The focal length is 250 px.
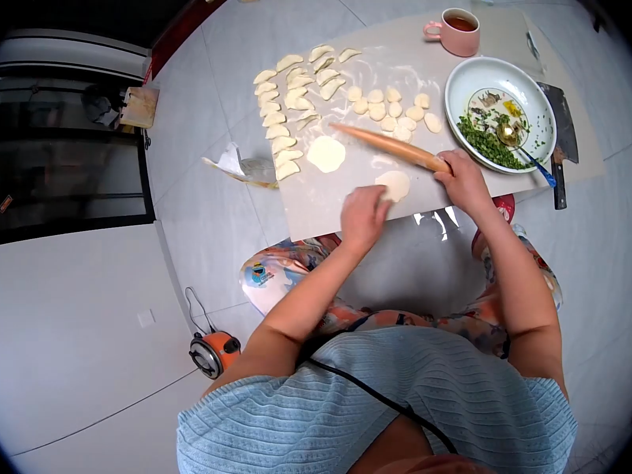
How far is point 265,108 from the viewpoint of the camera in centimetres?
55.5

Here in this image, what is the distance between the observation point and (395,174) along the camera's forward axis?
1.500 ft

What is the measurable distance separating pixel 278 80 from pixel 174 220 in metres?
1.175

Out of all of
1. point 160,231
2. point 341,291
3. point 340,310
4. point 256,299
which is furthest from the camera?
point 160,231

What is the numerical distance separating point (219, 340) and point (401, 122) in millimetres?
1212

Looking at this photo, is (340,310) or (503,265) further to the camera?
(340,310)

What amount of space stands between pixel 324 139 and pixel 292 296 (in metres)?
0.342

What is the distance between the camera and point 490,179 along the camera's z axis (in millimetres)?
365

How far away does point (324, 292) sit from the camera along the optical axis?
0.400m

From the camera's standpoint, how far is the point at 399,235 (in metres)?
0.809

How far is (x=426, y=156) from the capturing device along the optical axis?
0.376 meters

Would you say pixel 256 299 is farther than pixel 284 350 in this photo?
Yes

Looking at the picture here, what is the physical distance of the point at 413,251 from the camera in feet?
2.600

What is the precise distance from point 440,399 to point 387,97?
531 millimetres

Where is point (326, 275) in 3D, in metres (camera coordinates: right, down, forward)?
(0.018, 0.065, 0.409)

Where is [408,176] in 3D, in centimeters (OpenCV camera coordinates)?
(18.4, -12.0, 45.1)

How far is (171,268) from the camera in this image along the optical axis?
1398mm

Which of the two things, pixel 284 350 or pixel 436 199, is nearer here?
pixel 284 350

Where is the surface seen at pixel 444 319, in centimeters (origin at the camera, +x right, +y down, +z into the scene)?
(29.3, 18.5, 47.7)

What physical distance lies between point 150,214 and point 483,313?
1780mm

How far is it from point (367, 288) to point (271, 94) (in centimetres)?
71.9

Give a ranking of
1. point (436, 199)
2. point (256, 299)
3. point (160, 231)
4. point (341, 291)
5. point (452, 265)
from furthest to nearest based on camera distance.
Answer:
point (160, 231) > point (341, 291) > point (452, 265) > point (256, 299) > point (436, 199)

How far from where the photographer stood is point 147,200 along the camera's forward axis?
1.409 meters
